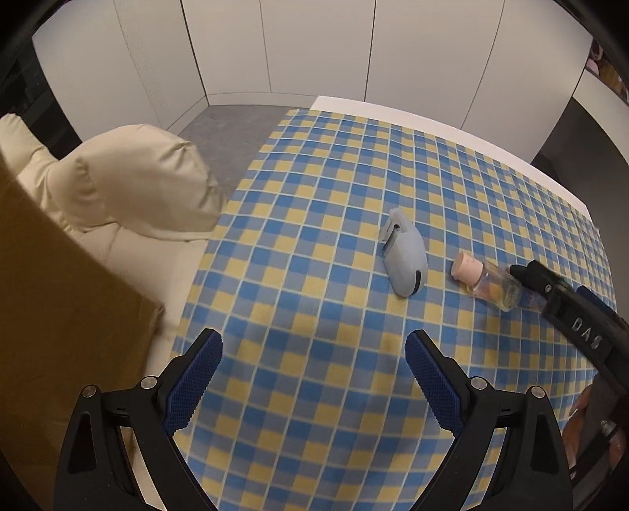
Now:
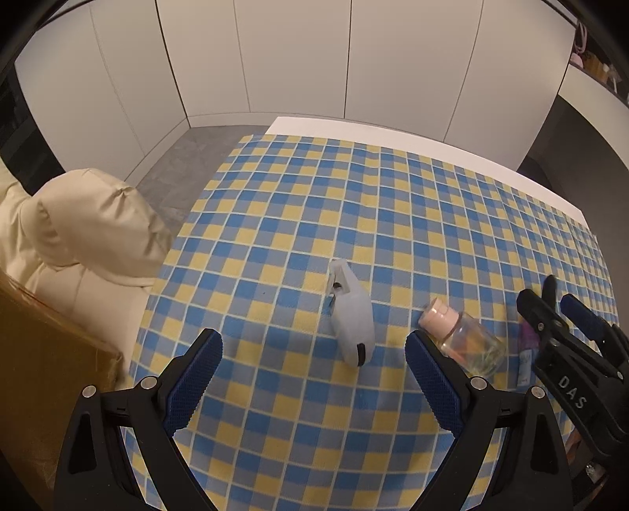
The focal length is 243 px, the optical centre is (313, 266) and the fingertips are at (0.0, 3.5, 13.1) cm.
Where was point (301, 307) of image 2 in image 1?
[359, 249]
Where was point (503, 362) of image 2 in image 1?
[517, 312]
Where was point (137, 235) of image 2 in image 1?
[194, 187]
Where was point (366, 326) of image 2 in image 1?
[421, 258]
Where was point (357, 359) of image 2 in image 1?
[414, 285]
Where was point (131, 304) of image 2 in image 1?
[175, 258]
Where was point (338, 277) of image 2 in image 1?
[396, 221]
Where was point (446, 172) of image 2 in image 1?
[468, 156]
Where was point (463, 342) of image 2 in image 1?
[487, 285]
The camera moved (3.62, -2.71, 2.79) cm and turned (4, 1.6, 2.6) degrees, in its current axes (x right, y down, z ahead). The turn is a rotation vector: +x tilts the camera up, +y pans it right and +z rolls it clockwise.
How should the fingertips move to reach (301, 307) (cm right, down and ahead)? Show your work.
Same point in image 1: (359, 249)
Lens distortion: small
Without the rotation = (359, 249) rotated by (-4, -1.6, -2.6) degrees = (351, 264)
Parallax in x = 351 - 301 = 50 px
Pixels from centre = 351 - 313 = 38 px
Depth = (focal length * move right - pixels from centre * move ahead) / parallax = (243 * 3.62 - 38 * 2.79) / 50 = (879.66 - 106.02) / 50 = 773.64 / 50 = 15.5 cm
Right of the camera = (x - centre x) * depth / focal length = (301 - 313) * 15.5 / 243 = -0.8 cm
Down from the camera = (y - centre y) * depth / focal length = (307 - 266) * 15.5 / 243 = 2.6 cm
Offset = (right, down, depth) - fingertips = (-0.8, 2.6, 15.5) - (0.0, 3.5, 13.1) = (-0.8, -0.9, 2.4) cm
Is that point where the fingertips would close? no
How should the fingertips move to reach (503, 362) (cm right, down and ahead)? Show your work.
Same point in image 1: (517, 312)
Lens distortion: too large to triangulate
Estimated depth: about 12.7 cm
Right of the camera: about 14.1 cm
Down from the camera: about 7.0 cm
Offset = (right, down, depth) - fingertips = (14.1, 7.0, 12.7) - (0.0, 3.5, 13.1) = (14.1, 3.5, -0.4) cm
Is that point where the fingertips would close? no
